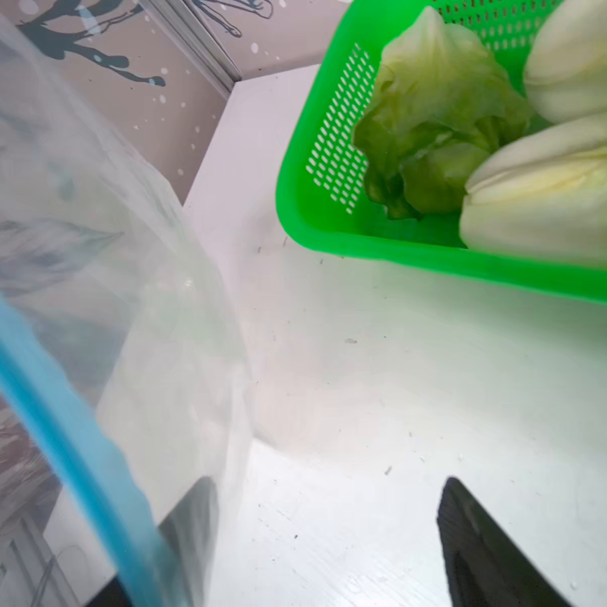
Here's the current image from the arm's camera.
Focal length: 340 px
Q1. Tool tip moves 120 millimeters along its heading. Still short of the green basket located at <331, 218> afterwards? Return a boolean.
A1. True

